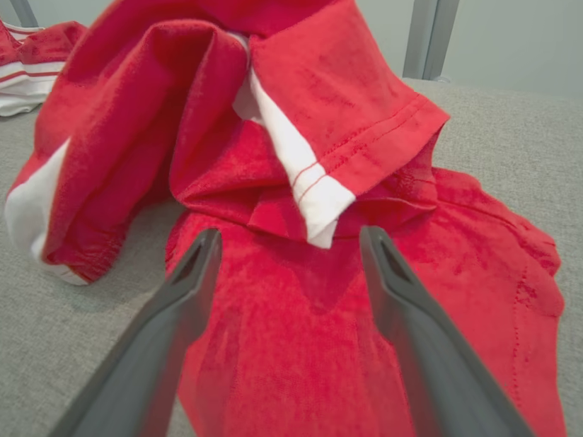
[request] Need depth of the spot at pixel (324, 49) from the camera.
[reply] Looks like 119mm.
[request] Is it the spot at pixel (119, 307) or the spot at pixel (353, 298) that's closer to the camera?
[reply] It's the spot at pixel (353, 298).
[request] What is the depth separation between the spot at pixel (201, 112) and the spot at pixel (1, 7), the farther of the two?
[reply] It's 653mm deeper.
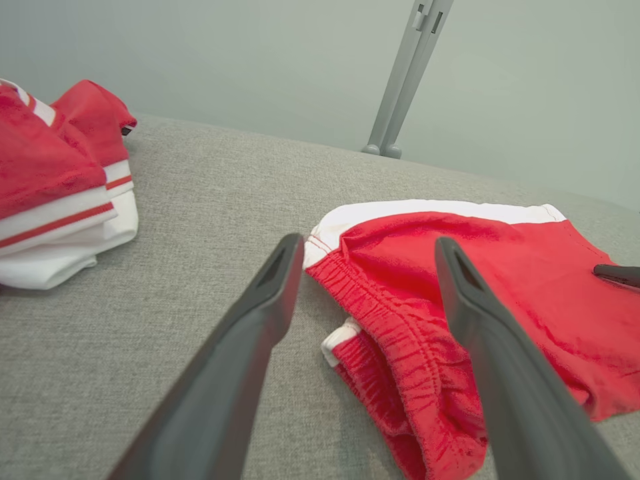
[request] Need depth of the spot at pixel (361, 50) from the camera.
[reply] Looks like 529mm.
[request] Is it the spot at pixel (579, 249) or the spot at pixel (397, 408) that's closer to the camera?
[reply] It's the spot at pixel (397, 408).
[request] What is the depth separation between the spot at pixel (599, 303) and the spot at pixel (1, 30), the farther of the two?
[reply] It's 226mm deeper.
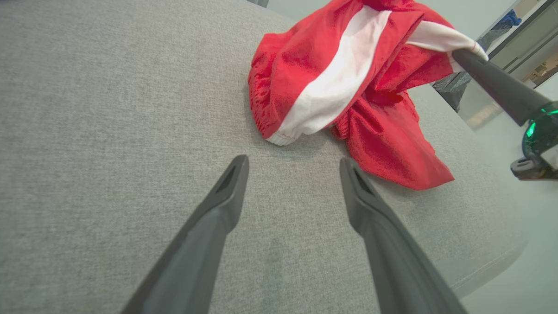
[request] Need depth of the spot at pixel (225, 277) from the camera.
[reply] Looks like 127mm.
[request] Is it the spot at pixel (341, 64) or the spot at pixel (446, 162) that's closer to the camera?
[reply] It's the spot at pixel (341, 64).
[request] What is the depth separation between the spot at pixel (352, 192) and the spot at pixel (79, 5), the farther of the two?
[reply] It's 92mm deeper.
